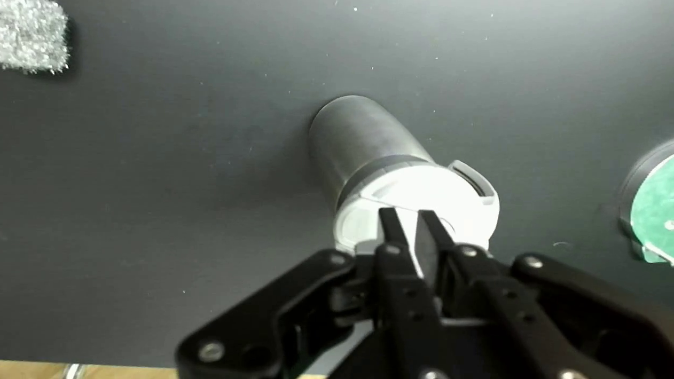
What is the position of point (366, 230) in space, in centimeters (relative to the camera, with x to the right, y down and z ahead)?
(1.6, 2.3, 21.6)

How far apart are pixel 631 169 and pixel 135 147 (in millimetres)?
603

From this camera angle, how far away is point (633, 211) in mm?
512

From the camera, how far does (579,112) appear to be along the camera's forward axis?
468 mm

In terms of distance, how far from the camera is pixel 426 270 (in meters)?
0.152

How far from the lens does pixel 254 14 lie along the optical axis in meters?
0.385

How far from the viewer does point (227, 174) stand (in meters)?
0.442

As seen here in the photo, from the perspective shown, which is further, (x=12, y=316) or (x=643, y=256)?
(x=643, y=256)

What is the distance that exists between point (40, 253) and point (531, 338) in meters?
0.531

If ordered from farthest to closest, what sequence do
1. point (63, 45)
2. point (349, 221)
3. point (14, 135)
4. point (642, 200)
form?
point (642, 200), point (14, 135), point (63, 45), point (349, 221)

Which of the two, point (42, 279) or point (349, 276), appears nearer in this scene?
point (349, 276)

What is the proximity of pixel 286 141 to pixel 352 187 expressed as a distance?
225 millimetres

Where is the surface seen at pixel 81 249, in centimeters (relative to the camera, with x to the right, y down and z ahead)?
(-29.5, 6.9, 45.4)

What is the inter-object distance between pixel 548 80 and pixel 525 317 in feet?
1.439

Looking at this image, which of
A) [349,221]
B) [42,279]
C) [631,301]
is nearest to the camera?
[631,301]

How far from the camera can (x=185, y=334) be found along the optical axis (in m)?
0.517

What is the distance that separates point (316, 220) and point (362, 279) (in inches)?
14.13

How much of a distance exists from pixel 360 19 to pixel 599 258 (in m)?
0.471

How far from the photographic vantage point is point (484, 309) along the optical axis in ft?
0.320

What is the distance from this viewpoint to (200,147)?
42.7cm

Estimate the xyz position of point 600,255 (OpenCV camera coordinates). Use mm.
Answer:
(374, 95, 556)

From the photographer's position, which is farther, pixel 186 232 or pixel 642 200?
pixel 642 200

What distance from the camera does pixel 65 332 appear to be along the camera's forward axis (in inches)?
19.41
